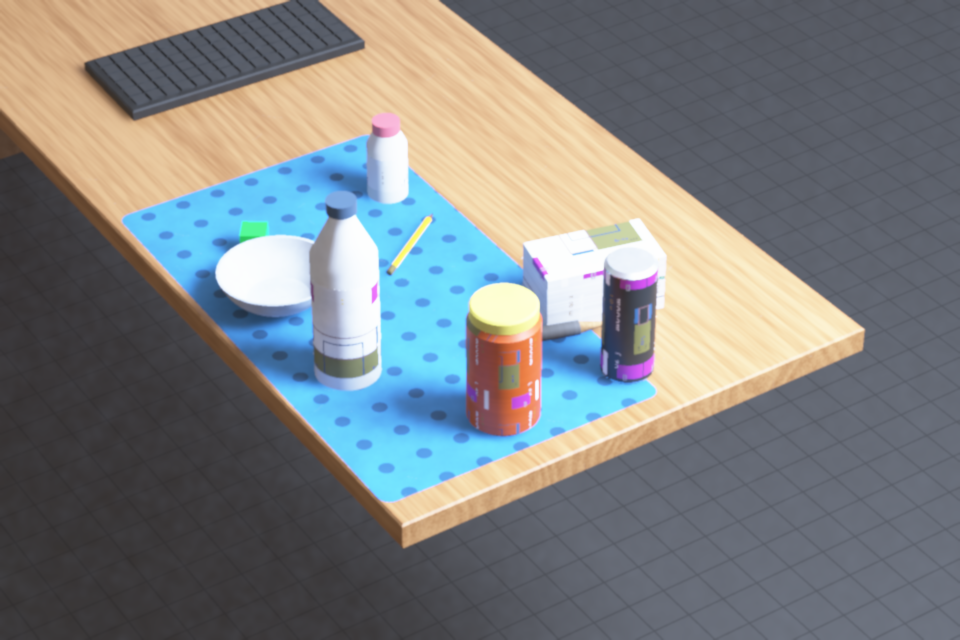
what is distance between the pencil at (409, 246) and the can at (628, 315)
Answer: 33cm
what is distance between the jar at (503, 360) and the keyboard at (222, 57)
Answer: 76cm
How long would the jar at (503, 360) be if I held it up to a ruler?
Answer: 15cm
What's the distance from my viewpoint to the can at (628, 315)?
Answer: 258cm
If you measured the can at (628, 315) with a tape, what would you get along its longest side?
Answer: 14cm
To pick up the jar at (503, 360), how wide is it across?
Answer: 7cm
